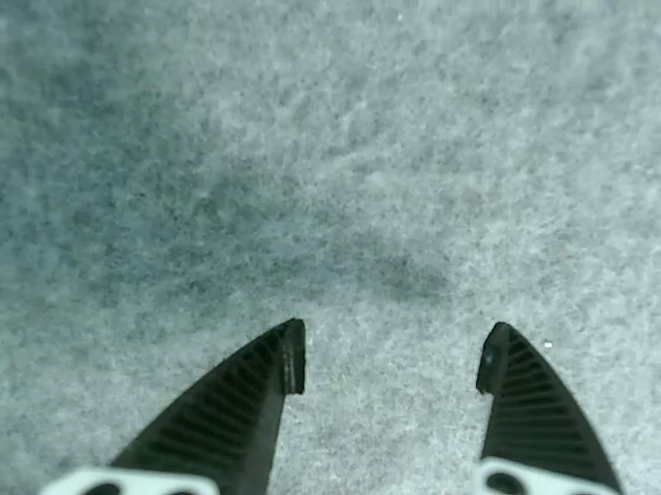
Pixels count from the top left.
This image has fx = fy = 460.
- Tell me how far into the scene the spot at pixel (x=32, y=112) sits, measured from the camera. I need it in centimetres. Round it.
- 12 cm
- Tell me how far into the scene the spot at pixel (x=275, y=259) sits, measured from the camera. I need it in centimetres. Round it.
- 13 cm
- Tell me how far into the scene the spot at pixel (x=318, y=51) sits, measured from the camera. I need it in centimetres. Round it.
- 12 cm
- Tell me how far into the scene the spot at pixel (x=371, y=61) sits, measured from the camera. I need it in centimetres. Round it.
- 12 cm
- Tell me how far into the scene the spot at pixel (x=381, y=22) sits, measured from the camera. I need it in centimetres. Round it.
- 12 cm
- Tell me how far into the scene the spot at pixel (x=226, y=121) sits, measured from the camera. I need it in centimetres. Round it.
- 12 cm
